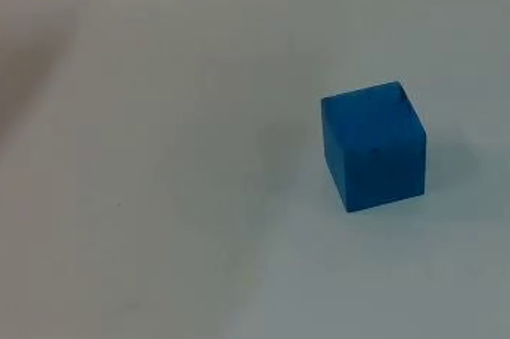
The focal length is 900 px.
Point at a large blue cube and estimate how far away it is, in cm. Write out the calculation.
Location: (375, 134)
Edges: (362, 90), (389, 200)
Apparent size = √((389 - 362)² + (200 - 90)²) = 113 px
Real size ≈ 6.6 cm
Distance = focal length · real size / apparent size = 900 · 6.6 / 113 = 52.6 cm
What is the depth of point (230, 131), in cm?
58.0
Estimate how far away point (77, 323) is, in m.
0.482
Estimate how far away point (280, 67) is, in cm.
62.1
